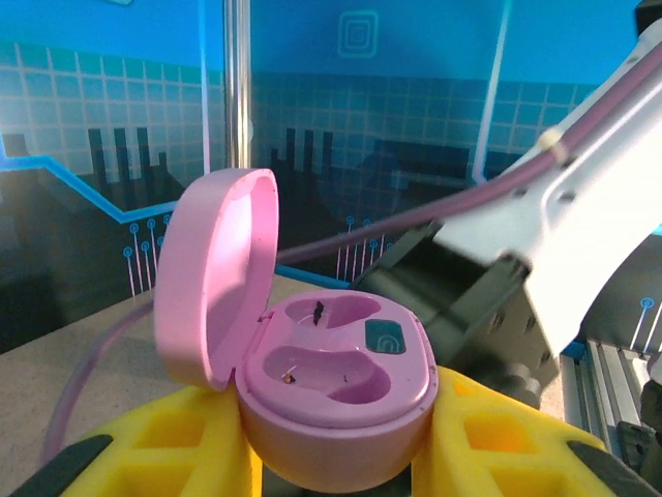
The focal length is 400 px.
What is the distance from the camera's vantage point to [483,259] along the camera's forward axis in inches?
6.18

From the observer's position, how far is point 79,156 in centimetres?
60.2

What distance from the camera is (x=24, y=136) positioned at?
53.1 cm

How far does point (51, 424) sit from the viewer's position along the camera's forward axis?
44.2 cm

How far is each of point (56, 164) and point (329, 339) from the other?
0.64m

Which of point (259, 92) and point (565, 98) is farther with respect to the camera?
point (259, 92)

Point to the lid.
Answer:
(215,278)

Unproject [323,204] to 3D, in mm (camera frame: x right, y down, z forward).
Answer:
(-16, -91, 849)

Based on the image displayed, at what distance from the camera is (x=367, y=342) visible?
8.7 centimetres

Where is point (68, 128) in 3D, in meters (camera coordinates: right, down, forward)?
(-0.382, -0.173, 0.580)

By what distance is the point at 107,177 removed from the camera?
64.9 cm

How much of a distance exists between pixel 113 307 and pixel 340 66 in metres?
0.60

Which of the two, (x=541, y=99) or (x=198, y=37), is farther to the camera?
(x=198, y=37)

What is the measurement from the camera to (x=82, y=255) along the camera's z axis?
0.64 meters

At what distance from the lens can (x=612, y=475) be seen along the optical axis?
5.4cm

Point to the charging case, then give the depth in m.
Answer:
[341,391], 0.075 m

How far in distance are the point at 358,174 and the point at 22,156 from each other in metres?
0.54

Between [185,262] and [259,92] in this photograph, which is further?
[259,92]

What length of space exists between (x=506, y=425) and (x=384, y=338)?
0.03 meters
